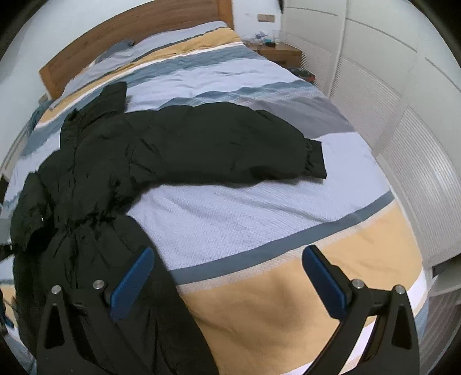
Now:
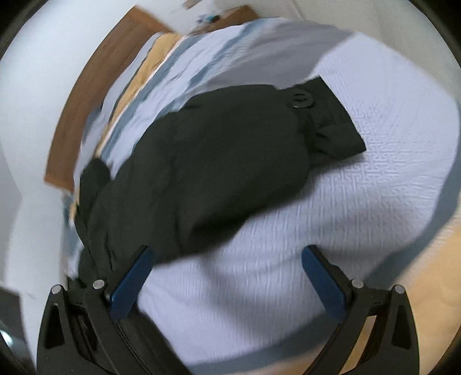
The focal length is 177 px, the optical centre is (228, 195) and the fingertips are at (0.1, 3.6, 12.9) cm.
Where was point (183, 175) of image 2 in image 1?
[248, 143]
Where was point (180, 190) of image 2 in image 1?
[244, 149]
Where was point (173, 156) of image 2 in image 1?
[247, 132]
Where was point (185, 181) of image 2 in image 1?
[249, 146]
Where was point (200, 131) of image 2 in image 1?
[265, 131]
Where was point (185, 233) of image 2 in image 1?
[238, 170]
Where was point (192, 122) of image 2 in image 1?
[264, 124]
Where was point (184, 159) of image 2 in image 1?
[252, 137]
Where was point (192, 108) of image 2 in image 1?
[265, 117]
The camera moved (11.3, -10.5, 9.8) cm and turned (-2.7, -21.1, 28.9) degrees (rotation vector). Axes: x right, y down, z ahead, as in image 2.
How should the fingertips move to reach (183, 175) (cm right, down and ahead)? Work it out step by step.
Same point in image 1: (248, 143)
Lens distortion: small
Without the rotation = (248, 143) rotated by (2.7, 21.1, -28.9) degrees = (283, 108)
Shift in x = 283 - 183 = 100 px
Pixels from centre = 283 - 228 = 55 px
Depth = (focal length * move right - pixels from centre * move ahead) / shift = (177 * 11.3 - 55 * 9.8) / 100 = (2000.1 - 539) / 100 = 1461.1 / 100 = 14.6 cm
Right of the camera = (x - centre x) * depth / focal length = (183 - 228) * 14.6 / 177 = -3.7 cm
Down from the camera = (y - centre y) * depth / focal length = (175 - 195) * 14.6 / 177 = -1.6 cm
From the fingertips = (right, down, depth) - fingertips = (-3.7, -1.6, 14.6) - (0.1, 3.6, 12.9) = (-3.8, -5.2, 1.7) cm
Between the fingers? no
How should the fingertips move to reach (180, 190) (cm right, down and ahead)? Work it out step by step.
Same point in image 1: (244, 149)
Lens distortion: small
Without the rotation = (244, 149) rotated by (2.7, 21.1, -28.9) degrees = (283, 117)
Shift in x = 283 - 180 = 103 px
Pixels from centre = 283 - 228 = 55 px
Depth = (focal length * move right - pixels from centre * move ahead) / shift = (177 * 11.3 - 55 * 9.8) / 103 = (2000.1 - 539) / 103 = 1461.1 / 103 = 14.2 cm
Right of the camera = (x - centre x) * depth / focal length = (180 - 228) * 14.2 / 177 = -3.9 cm
Down from the camera = (y - centre y) * depth / focal length = (190 - 195) * 14.2 / 177 = -0.4 cm
From the fingertips = (right, down, depth) - fingertips = (-3.9, -0.4, 14.2) - (0.1, 3.6, 12.9) = (-4.0, -4.0, 1.3) cm
Between the fingers? no
